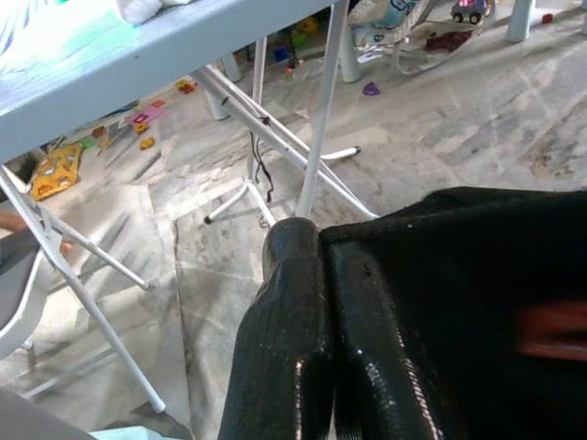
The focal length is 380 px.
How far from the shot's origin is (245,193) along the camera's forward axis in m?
1.33

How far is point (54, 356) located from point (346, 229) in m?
1.28

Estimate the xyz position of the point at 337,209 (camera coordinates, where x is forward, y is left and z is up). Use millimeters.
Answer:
(1170, -122, 31)

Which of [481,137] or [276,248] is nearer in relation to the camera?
[276,248]

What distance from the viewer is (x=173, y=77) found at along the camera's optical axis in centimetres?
41.8

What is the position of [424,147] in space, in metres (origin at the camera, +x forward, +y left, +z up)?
(1.257, -0.421, 0.243)

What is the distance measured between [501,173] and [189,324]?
3.223 ft

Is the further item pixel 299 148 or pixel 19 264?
pixel 299 148

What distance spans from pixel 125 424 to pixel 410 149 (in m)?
1.14

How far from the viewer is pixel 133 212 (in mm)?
1464

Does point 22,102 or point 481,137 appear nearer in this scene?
point 22,102

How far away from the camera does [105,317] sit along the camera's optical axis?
1.12 m

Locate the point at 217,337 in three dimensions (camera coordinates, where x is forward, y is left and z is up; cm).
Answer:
(96.4, 20.9, -30.6)

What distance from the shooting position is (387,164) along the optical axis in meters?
1.25

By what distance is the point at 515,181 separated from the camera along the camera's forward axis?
41.29 inches

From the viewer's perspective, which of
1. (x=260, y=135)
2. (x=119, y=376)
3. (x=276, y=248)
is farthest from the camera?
(x=119, y=376)

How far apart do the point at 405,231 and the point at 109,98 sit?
1.278 ft

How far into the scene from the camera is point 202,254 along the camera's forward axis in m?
1.19

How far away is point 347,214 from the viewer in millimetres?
1143

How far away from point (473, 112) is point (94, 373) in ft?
4.72

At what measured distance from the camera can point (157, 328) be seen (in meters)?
1.03

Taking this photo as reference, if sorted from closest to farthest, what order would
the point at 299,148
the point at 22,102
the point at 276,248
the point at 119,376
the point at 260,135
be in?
the point at 276,248
the point at 22,102
the point at 260,135
the point at 119,376
the point at 299,148

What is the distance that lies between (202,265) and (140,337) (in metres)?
0.26
